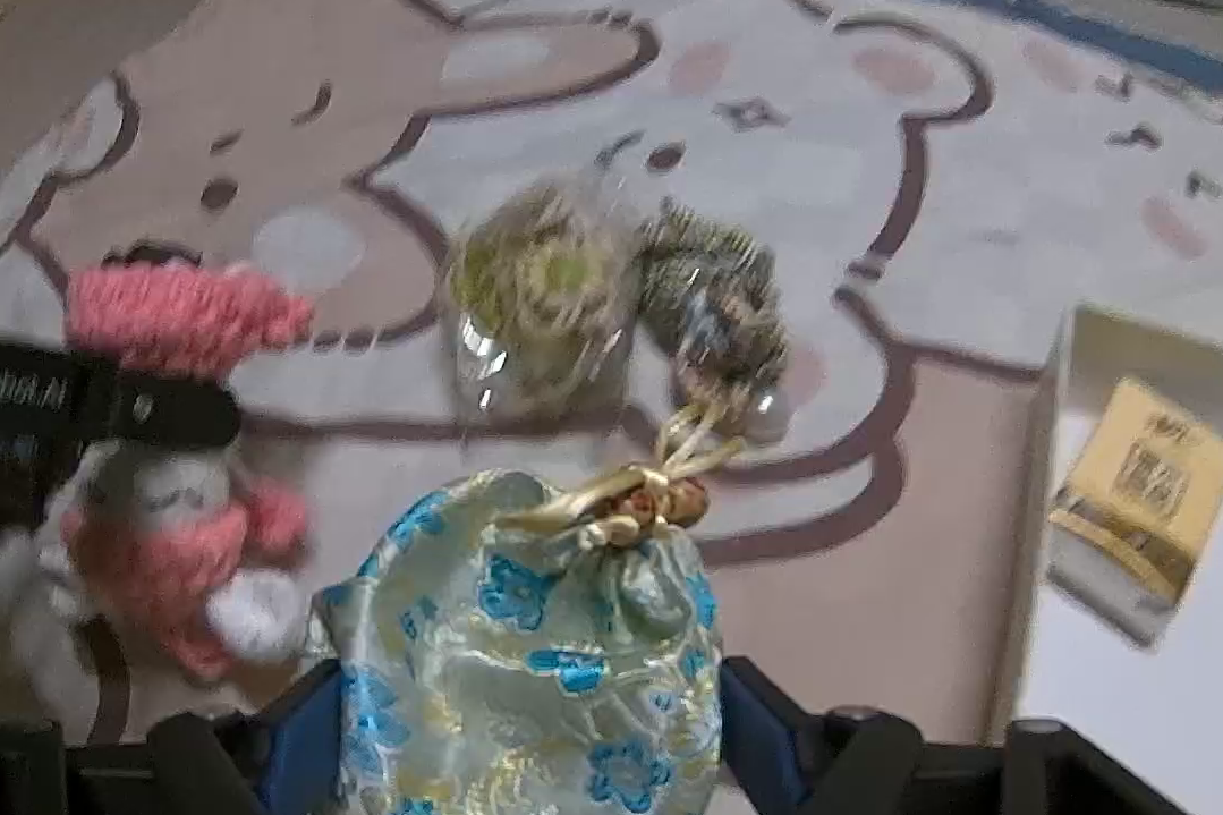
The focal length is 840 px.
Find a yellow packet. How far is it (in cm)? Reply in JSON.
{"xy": [1143, 494], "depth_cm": 21.7}
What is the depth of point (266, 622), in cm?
22.5
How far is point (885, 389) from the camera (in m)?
0.287
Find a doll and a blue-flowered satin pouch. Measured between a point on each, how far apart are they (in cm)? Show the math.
Doll: pixel (179, 546), depth ≈ 20.7 cm
Blue-flowered satin pouch: pixel (532, 684), depth ≈ 11.9 cm
Offset across the image ≈ 9.4 cm
Depth offset = 20.7 − 11.9 = 8.8 cm
Distance = √(offset across the image² + depth offset²) = √(9.4² + 8.8²) = 12.9 cm
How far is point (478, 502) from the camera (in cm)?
13.7
